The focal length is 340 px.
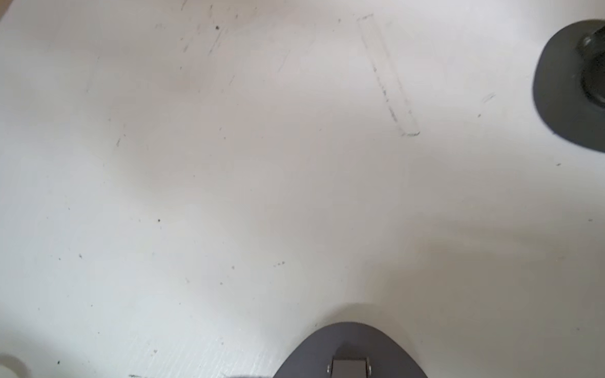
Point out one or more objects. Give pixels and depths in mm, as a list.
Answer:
- empty stand [352, 345]: 172 mm

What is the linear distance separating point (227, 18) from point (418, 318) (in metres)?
0.241

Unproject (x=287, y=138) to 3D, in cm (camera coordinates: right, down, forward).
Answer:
(-0.8, -3.1, 23.7)

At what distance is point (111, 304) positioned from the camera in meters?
0.227

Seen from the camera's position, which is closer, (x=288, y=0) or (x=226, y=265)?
(x=226, y=265)

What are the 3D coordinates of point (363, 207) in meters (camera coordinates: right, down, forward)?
(0.039, 0.011, 0.210)

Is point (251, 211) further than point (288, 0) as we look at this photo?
No

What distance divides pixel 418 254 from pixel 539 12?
17.3cm

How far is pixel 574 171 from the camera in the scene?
0.188 metres

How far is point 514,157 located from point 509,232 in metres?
0.044

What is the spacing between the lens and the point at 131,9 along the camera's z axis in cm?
30.3

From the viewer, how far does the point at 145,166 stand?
0.835ft

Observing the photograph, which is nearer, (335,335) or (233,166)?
(335,335)

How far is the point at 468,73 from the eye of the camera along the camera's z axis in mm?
223

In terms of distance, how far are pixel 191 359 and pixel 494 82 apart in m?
0.247

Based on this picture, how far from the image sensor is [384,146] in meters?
0.220

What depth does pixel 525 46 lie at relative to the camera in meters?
0.220

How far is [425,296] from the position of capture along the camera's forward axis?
186mm
